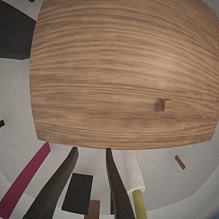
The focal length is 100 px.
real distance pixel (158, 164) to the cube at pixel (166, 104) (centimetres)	170.5
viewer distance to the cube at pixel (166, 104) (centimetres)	23.3
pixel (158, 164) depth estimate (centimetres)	145.3
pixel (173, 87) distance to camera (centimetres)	24.8
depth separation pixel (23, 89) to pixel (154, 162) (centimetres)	39.6
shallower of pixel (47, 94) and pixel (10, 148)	pixel (47, 94)
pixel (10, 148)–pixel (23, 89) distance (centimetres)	158.8
